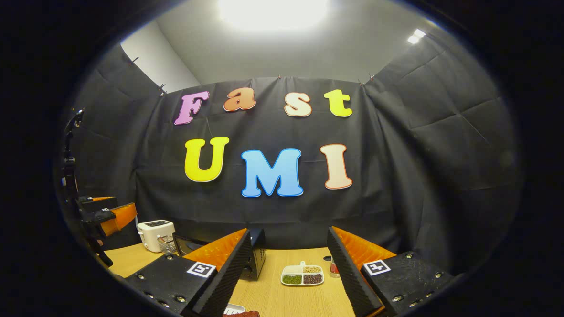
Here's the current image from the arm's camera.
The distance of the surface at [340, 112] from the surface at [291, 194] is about 69 centimetres.
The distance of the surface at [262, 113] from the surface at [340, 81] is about 75 centimetres.
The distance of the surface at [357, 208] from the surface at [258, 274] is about 65 centimetres.
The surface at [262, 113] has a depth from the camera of 95 centimetres.
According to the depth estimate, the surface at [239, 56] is 175 centimetres from the camera.
